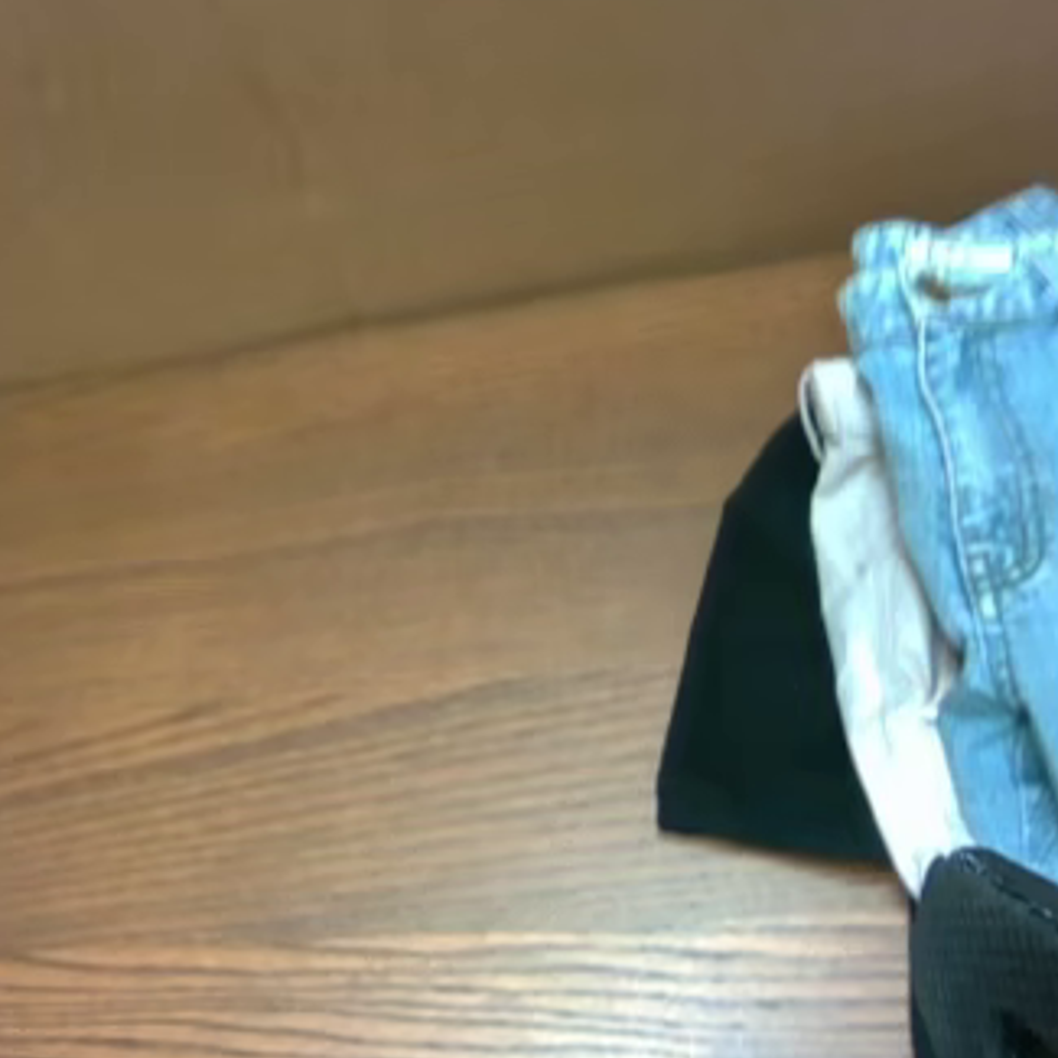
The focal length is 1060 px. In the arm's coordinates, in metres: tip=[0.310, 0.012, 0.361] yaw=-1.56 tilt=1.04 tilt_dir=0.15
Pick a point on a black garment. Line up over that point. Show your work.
Black garment: at (760, 786)
Where the gripper would land: below the image
Offset right in the image ≈ 0.064 m
Offset up in the image ≈ 0.134 m
Image right, in the arm's axes = (cos(yaw), sin(yaw)) = (cos(-1.56), sin(-1.56)) = (0.011, -1.000)
Image up, in the arm's axes = (-sin(yaw), cos(yaw)) = (1.000, 0.011)
Move = offset right × image right + offset up × image up = 0.064 × (0.011, -1.000) + 0.134 × (1.000, 0.011) = (0.135, -0.063) m
New position = tip + move = (0.310, 0.012) + (0.135, -0.063) = (0.445, -0.051) m
Length of the move = √(0.135² + (-0.063)²) = 0.149 m
Lined up already (within 0.02 m)? 0.149 ≥ 0.02, so no
